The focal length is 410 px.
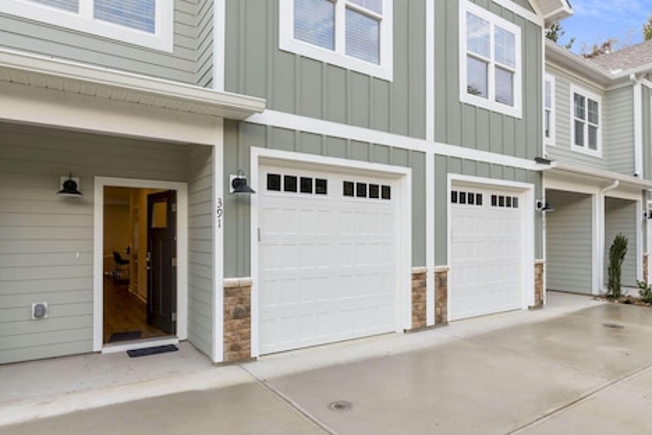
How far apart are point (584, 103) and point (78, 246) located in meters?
11.9

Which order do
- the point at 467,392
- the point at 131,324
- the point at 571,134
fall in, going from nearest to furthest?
1. the point at 467,392
2. the point at 131,324
3. the point at 571,134

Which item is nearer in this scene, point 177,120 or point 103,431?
point 103,431

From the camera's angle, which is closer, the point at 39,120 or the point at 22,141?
the point at 39,120

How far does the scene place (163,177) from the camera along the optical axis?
19.1 ft

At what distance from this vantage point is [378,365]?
15.8ft

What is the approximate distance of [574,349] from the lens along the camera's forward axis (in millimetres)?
5448

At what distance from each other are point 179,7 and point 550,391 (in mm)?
6210

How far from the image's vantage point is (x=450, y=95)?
705 centimetres

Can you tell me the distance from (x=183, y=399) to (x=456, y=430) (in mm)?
2483

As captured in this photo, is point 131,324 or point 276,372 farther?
point 131,324

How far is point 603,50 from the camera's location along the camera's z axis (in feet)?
76.1

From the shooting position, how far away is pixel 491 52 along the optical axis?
770cm

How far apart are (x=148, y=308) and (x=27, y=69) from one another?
415 centimetres

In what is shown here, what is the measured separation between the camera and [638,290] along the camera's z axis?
1047 centimetres

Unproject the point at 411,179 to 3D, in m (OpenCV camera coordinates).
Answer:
(1.36, -0.60, 6.45)

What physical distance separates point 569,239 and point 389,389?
8673 millimetres

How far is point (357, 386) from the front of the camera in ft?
13.6

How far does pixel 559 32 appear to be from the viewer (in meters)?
22.5

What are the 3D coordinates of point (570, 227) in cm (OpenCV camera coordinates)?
(636, 28, 1043)

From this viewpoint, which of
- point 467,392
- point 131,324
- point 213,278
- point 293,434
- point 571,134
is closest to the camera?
point 293,434

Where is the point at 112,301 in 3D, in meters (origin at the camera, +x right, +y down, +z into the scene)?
(-4.35, 1.73, 8.48)

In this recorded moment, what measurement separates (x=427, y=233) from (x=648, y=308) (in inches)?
222
